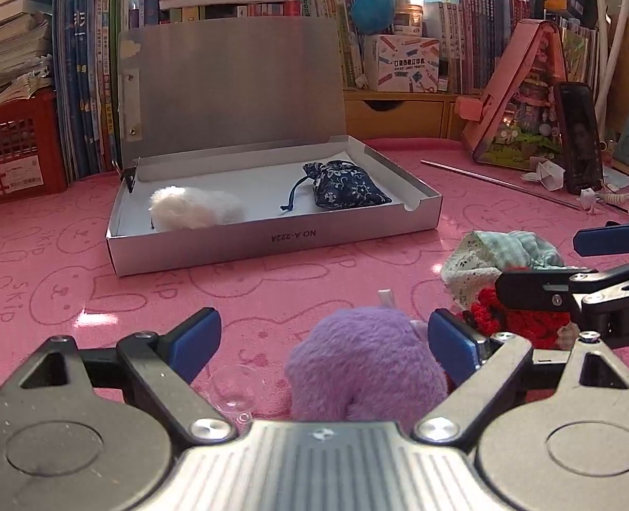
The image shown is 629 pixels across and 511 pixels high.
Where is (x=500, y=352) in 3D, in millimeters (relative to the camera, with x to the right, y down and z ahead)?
(46, 25, 88)

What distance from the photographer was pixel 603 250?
20.4 centimetres

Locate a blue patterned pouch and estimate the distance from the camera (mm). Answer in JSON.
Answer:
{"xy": [347, 185], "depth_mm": 378}

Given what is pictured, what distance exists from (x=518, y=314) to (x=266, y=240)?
0.653 feet

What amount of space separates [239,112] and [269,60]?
0.284 ft

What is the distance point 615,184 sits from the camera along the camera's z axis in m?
0.495

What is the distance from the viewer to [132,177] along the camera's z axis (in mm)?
391

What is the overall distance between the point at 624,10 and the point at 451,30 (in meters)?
0.469

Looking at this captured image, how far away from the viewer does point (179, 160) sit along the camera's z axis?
46.0 centimetres

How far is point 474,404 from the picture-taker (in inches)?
2.69

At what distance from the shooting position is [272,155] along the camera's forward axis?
0.496m

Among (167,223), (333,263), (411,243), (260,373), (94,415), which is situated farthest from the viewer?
(411,243)

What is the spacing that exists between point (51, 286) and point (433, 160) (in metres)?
0.520

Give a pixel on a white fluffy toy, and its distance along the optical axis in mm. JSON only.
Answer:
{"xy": [194, 208], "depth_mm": 279}

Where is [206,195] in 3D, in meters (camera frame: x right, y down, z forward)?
(-0.084, -0.046, 0.291)

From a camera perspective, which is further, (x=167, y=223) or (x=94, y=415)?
(x=167, y=223)

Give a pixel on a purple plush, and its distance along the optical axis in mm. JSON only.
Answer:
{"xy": [365, 367], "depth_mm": 163}

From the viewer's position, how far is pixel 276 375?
0.211m

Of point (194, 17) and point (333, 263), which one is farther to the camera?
point (194, 17)

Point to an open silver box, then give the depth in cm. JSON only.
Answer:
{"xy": [274, 238], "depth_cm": 30.8}

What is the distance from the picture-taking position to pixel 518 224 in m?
0.377
